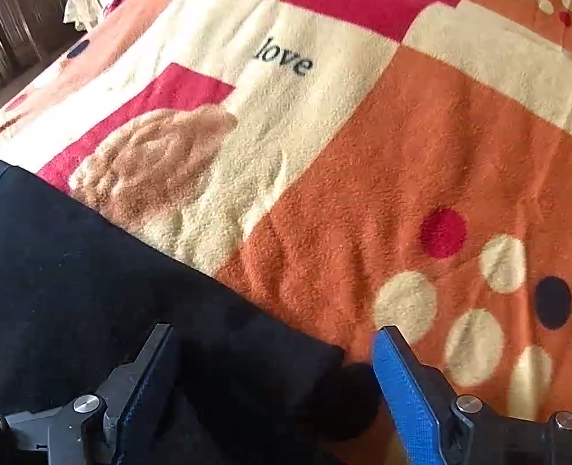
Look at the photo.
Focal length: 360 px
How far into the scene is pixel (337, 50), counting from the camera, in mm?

244 mm

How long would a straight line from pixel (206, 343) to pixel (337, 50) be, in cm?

22.4 cm

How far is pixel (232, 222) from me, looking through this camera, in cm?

19.1 cm

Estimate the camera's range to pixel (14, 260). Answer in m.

0.153 m

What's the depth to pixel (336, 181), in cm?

19.9 cm

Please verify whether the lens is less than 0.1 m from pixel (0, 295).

no

